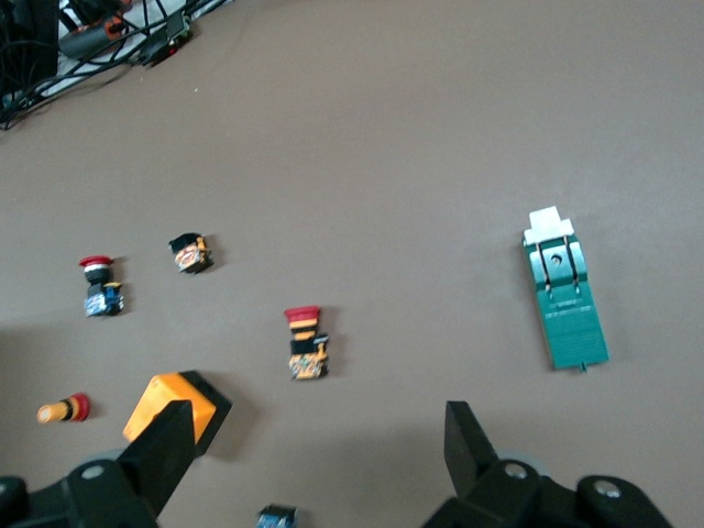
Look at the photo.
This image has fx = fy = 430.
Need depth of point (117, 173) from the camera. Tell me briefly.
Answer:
Roughly 606 mm.
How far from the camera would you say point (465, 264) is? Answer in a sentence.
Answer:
Its depth is about 425 mm.
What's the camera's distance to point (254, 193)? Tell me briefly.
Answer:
Around 521 mm.
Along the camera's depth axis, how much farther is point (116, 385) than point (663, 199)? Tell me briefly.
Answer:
By about 194 mm.
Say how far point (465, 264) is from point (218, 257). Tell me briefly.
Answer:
Roughly 299 mm in a straight line.
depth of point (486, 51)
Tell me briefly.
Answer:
Looks like 440 mm.
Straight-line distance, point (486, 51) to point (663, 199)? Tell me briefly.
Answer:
About 224 mm, straight-line.
